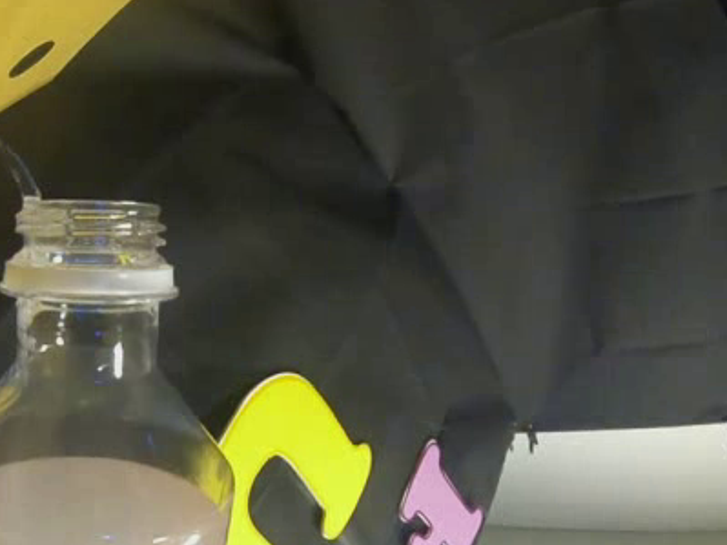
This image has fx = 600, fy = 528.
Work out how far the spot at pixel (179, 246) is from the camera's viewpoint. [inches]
24.9 inches or so.
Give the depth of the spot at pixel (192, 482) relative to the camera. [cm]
Close to 8.7 centimeters.
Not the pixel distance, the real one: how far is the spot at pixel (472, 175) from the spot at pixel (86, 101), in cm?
Best guess: 55.4 centimeters.
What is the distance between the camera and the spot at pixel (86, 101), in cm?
The camera is 55.3 centimeters from the spot at pixel (86, 101).
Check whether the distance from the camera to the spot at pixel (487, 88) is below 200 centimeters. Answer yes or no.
yes
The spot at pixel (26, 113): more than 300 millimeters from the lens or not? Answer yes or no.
yes
